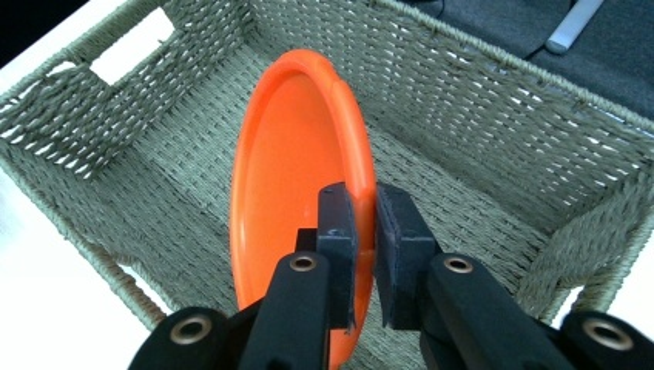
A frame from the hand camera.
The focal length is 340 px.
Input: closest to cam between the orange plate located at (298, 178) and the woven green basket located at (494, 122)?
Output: the orange plate
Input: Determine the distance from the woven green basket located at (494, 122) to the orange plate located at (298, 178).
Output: 16.8 cm
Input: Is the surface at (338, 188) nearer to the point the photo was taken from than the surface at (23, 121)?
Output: yes
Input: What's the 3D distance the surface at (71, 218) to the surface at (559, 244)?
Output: 34.5 cm
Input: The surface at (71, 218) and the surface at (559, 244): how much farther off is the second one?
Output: 3.4 cm
